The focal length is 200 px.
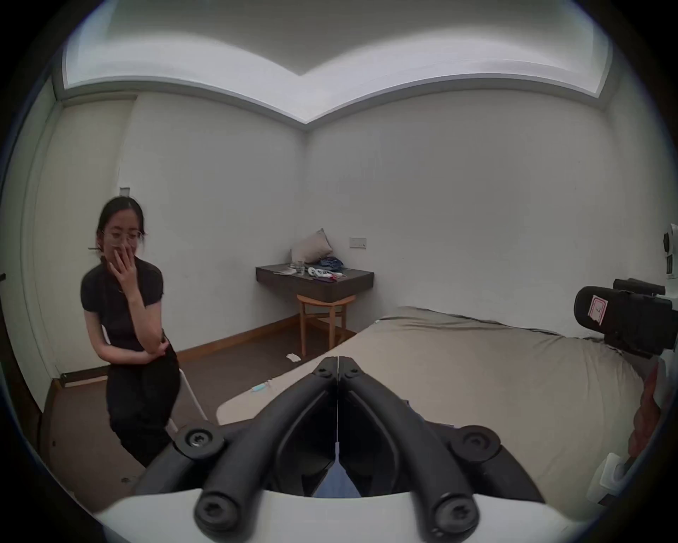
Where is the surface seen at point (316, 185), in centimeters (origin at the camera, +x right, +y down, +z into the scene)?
(-23.6, -91.4, 199.1)

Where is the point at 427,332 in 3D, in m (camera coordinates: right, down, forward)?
(0.523, 0.356, 1.084)

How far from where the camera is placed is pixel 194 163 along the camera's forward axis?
1183 mm

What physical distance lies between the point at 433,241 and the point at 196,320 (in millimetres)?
2002

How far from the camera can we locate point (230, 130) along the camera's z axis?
4.416 feet

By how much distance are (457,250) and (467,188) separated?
453 millimetres

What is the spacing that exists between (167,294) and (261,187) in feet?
4.131

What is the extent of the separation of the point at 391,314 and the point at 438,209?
2.776 feet

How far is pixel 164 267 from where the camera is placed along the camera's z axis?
113.2 cm

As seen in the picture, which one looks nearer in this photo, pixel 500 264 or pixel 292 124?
pixel 500 264

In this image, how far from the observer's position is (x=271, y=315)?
6.511 ft

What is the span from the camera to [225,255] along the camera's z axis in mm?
1539

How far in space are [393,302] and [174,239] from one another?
1.834 metres

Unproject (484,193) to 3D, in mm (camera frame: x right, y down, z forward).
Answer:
(1014, -546, 1092)

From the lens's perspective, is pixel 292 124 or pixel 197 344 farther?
pixel 292 124

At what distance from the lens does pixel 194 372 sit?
1180 mm

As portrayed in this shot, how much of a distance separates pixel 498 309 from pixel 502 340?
1.051ft

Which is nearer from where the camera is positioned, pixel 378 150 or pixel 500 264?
pixel 500 264

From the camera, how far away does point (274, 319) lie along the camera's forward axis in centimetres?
202.9

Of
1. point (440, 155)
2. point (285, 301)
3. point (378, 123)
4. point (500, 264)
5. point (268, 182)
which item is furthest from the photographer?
point (285, 301)

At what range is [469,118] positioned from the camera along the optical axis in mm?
1017

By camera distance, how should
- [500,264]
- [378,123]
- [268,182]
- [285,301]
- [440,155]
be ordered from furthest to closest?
1. [285,301]
2. [268,182]
3. [378,123]
4. [440,155]
5. [500,264]

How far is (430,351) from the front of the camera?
2.868 ft
